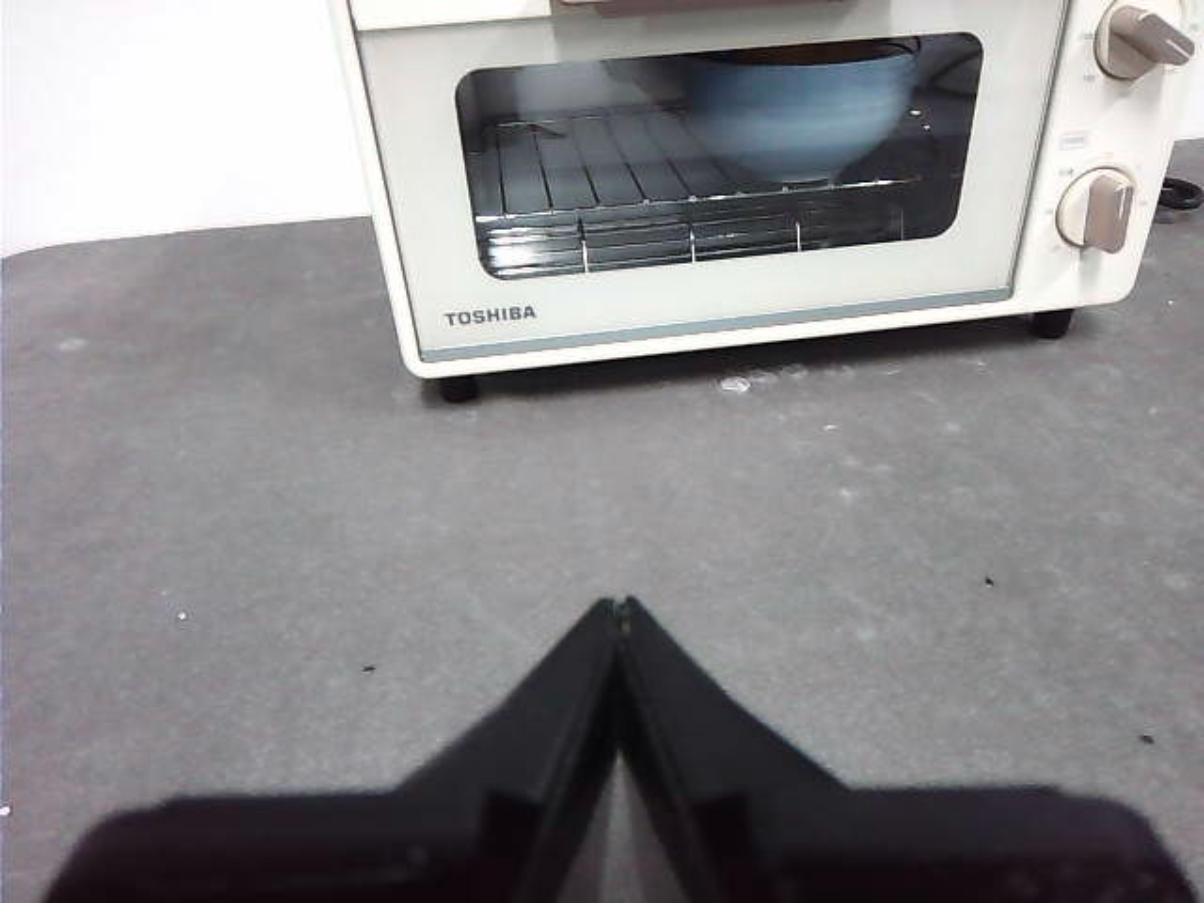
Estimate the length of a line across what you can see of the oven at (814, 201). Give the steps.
Real size ~ 35.4 cm
Edges: (371, 201), (1163, 201)
Apparent size = 1163 - 371 = 792 px
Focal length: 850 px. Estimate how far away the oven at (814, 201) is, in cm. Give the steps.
Distance from the camera = focal length * real size / apparent size = 850 * 35.4 / 792 = 38.0 cm
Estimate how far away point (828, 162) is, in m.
0.372
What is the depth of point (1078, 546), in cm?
31.3
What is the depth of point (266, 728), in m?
0.262
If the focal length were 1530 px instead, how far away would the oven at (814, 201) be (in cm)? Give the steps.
Distance from the camera = focal length * real size / apparent size = 1530 * 35.4 / 792 = 68.4 cm
